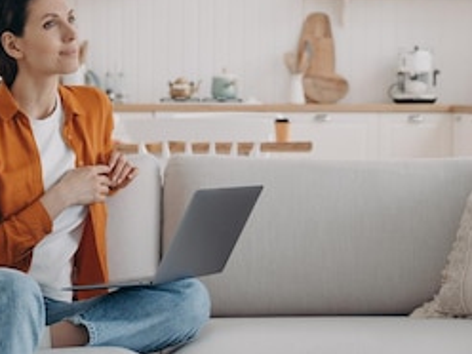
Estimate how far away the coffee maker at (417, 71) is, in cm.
721.9
